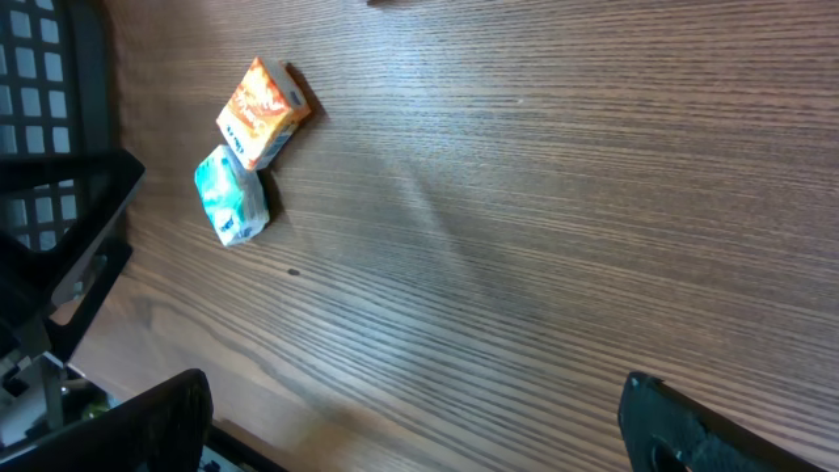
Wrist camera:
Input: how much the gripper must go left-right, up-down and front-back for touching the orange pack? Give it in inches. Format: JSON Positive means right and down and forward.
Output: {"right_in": -4.3, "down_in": -1.0, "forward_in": 9.7}
